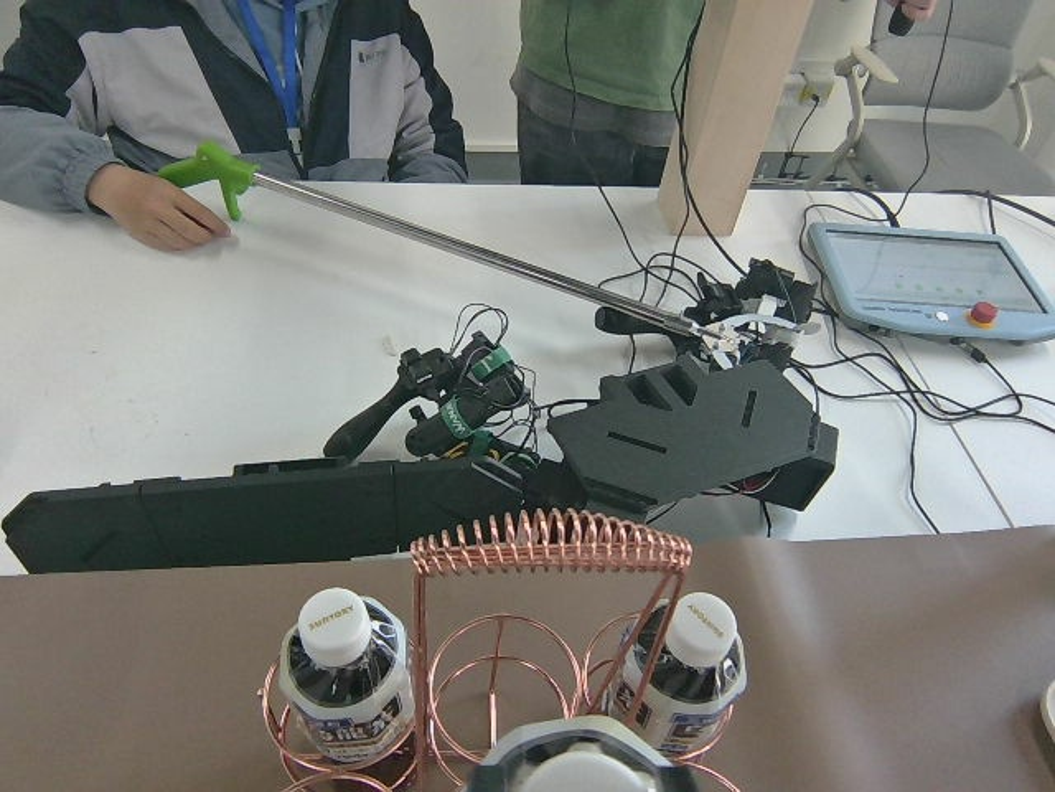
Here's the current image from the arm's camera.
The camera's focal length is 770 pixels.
Verify: width of the cap at (335, 619) > 4 centimeters?
=> no
What's the depth to the cap at (335, 619)?
=> 32.6 centimeters
